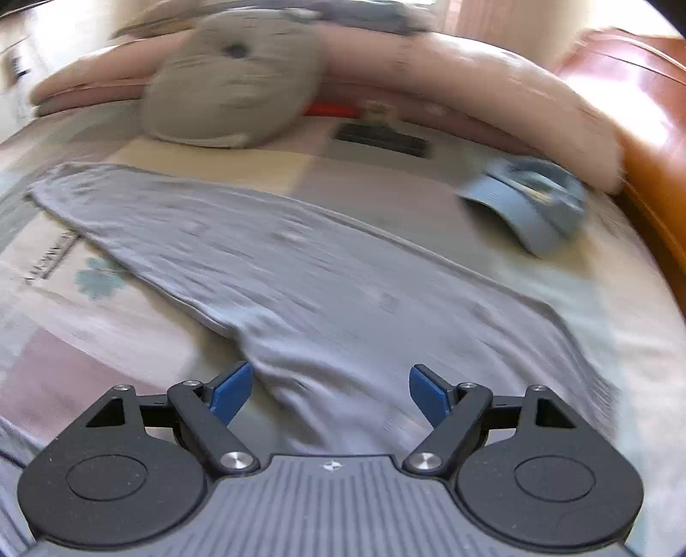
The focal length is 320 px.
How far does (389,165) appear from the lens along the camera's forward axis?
426 millimetres

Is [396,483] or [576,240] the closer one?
[396,483]

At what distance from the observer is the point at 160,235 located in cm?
28.9

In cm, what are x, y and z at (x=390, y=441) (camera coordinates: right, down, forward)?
(3.5, 8.9, 17.8)

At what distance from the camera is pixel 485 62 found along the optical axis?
18.65 inches

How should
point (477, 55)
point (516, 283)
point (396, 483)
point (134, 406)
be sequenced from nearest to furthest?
point (396, 483)
point (134, 406)
point (516, 283)
point (477, 55)

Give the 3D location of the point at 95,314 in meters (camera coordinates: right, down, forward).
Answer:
(-0.205, 0.017, 0.220)

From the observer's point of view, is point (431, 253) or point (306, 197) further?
point (306, 197)

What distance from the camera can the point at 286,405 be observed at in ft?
0.62

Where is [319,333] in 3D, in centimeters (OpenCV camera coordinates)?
(-1.0, 2.8, 23.1)

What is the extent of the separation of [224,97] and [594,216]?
68.7 centimetres

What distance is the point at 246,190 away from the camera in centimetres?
34.9

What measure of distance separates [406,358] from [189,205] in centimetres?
28.0

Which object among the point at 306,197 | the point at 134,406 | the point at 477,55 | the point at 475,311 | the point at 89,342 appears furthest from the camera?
the point at 477,55

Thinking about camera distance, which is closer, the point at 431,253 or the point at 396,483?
the point at 396,483

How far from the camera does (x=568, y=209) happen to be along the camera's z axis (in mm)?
349

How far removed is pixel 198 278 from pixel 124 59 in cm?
82.3

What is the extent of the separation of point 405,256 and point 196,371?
0.684ft

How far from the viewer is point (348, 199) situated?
353 millimetres

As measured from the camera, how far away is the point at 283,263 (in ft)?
0.91

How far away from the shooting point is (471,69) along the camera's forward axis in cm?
46.8

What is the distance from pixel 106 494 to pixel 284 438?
6.06 inches

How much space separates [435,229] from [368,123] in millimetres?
253
